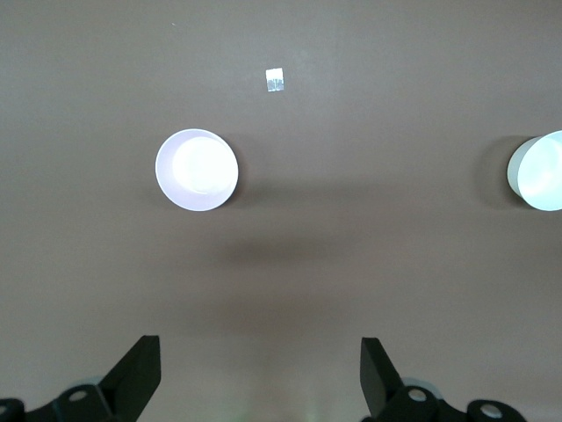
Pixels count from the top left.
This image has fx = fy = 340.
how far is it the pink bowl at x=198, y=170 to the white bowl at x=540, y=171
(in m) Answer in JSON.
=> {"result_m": 0.531}
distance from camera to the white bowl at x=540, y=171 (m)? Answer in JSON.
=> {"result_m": 0.521}
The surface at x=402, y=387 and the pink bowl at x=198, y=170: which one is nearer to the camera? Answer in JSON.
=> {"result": "surface at x=402, y=387"}
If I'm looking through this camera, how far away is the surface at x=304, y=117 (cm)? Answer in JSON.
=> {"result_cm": 51.4}
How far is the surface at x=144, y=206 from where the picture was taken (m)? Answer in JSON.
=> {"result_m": 0.549}
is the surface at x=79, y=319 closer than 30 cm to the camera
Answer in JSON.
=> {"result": false}
